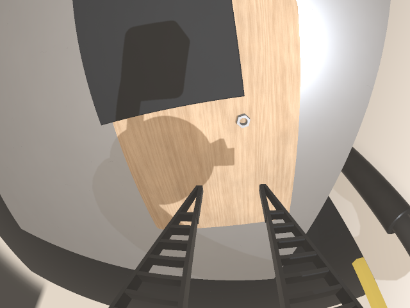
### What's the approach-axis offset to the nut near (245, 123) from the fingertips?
10.2 centimetres.

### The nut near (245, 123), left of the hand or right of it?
I'd say right.

